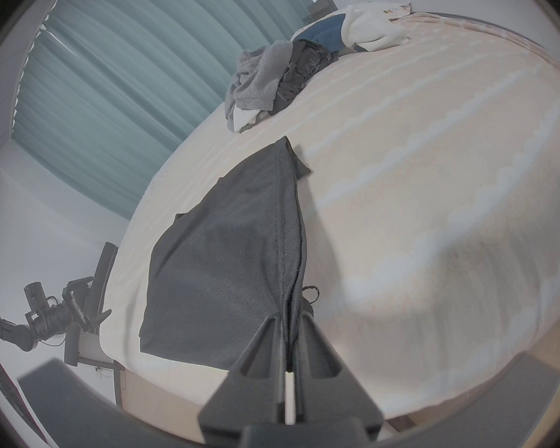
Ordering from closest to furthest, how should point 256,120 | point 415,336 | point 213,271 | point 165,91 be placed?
point 415,336 → point 213,271 → point 256,120 → point 165,91

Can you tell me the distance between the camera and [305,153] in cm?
18.5

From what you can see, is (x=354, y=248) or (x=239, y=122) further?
(x=239, y=122)

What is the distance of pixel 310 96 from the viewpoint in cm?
26.2

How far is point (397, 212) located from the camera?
10.0 cm

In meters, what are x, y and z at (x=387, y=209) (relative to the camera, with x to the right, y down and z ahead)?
(0.075, -0.010, 0.106)

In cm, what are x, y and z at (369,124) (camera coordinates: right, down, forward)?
(9.5, -10.7, 15.2)

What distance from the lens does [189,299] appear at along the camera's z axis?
163mm

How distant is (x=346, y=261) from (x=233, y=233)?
4.26 inches

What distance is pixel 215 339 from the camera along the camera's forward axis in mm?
125

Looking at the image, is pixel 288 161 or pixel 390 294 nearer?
pixel 390 294

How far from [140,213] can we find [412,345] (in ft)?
3.806

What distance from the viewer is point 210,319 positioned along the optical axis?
0.451 feet

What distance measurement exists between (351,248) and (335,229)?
0.066 feet

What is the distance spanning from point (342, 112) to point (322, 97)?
0.257 ft

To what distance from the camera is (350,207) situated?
0.123m

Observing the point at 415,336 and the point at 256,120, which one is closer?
the point at 415,336

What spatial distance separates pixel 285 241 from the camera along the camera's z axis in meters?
0.124

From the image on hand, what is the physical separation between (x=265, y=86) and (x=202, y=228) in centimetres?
28.3

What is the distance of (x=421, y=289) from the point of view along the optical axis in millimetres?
73

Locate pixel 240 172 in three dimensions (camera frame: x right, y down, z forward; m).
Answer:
(-0.051, -0.065, 0.208)

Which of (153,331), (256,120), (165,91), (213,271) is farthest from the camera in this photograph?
(165,91)

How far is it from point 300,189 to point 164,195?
59.8cm
